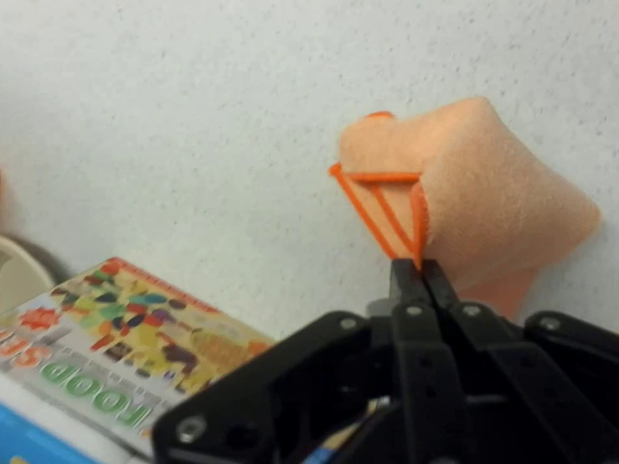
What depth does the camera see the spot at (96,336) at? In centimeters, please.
Approximately 36.2 cm
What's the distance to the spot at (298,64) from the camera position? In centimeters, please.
Approximately 35.3 cm
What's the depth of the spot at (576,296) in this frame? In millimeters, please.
Approximately 336 mm
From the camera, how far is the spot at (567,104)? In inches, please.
Approximately 12.0 in
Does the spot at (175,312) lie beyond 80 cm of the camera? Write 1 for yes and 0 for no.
0
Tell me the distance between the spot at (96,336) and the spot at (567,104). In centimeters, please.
Approximately 37.2 cm
